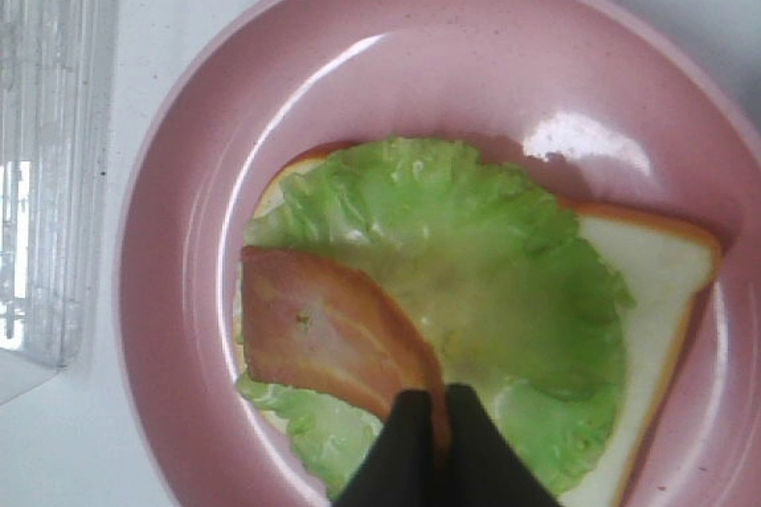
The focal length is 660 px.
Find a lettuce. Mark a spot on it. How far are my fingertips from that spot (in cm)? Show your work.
Where the fingertips would meet: at (424, 434), depth ≈ 12.0 cm
Lettuce: at (481, 254), depth ≈ 17.0 cm
Ahead = object depth − fingertip depth = 17.0 − 12.0 = 5.0 cm
Right of the fingertips ≈ 1.5 cm
Down from the fingertips ≈ -3.3 cm
Straight-line distance = √(ahead² + right² + down²) = √(5.0² + 1.5² + (-3.3)²) = 6.2 cm
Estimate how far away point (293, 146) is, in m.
0.21
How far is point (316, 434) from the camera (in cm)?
20.0
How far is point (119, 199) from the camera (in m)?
0.26
